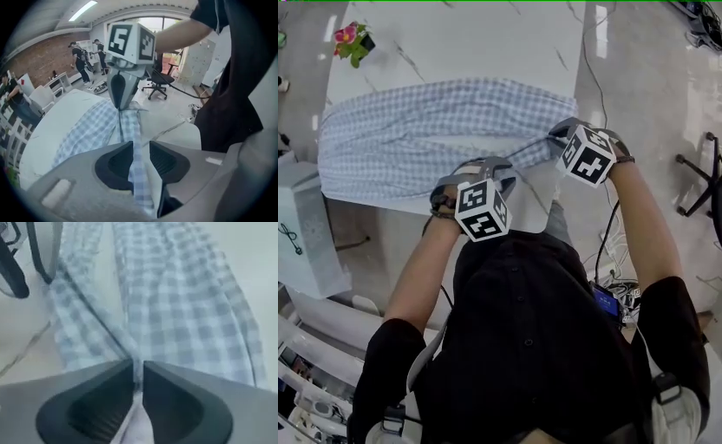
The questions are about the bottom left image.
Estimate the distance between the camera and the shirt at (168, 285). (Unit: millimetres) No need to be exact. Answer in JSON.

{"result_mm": 160}

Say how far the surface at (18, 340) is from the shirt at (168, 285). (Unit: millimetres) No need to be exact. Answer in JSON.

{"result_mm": 189}

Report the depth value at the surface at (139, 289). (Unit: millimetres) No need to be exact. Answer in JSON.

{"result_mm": 163}

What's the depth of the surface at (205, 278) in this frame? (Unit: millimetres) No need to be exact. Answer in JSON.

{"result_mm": 153}

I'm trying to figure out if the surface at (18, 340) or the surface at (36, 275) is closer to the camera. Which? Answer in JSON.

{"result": "surface at (18, 340)"}

